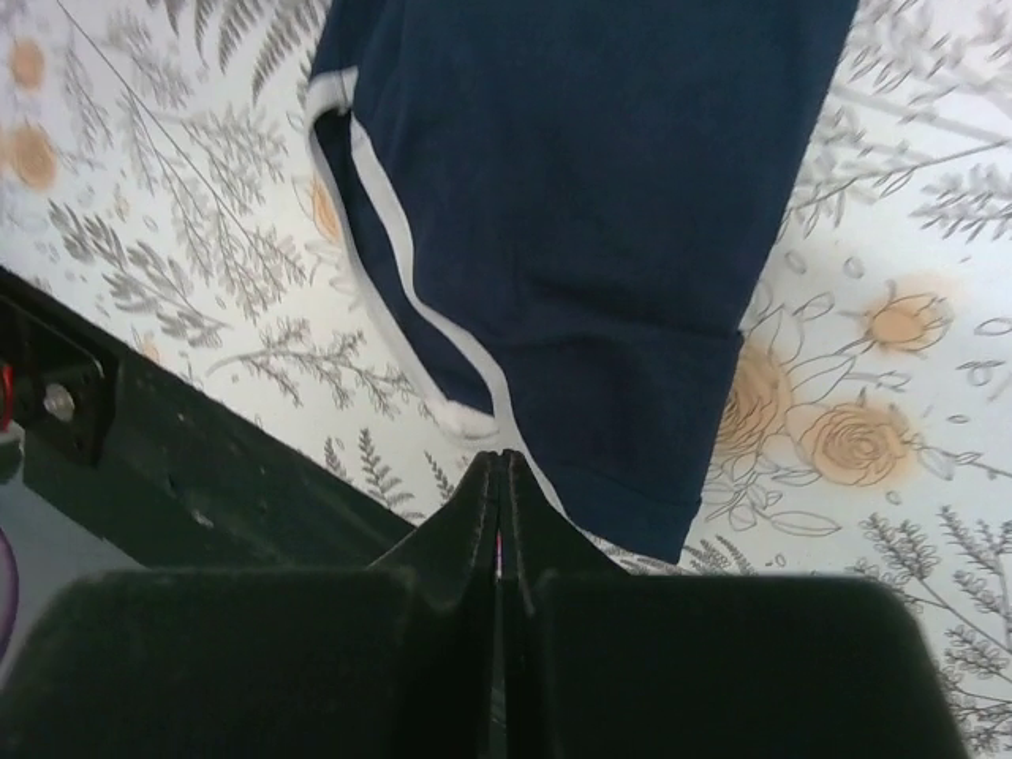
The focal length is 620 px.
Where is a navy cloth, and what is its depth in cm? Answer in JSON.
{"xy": [589, 157], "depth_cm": 18.4}
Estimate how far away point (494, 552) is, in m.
0.088
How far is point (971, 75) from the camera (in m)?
0.155
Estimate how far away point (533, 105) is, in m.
0.185
